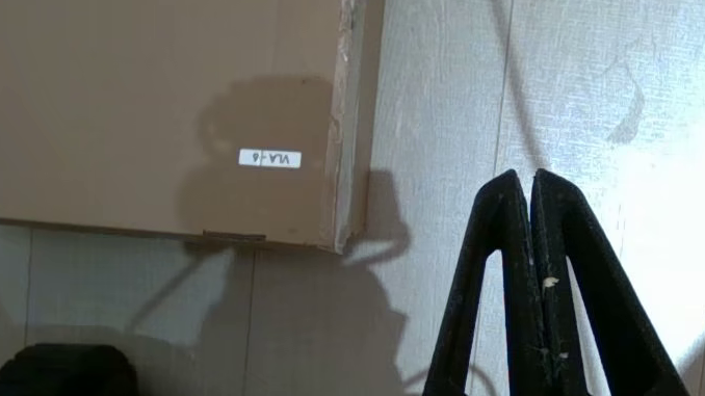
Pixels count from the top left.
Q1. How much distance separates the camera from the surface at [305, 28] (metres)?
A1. Close to 0.474m.

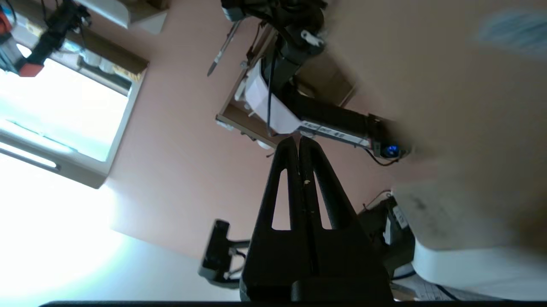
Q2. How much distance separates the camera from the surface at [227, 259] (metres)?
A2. Close to 0.433m.

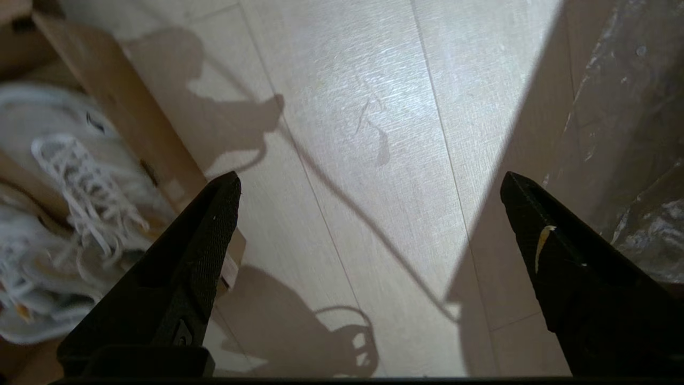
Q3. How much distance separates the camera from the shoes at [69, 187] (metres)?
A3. Close to 0.365m.

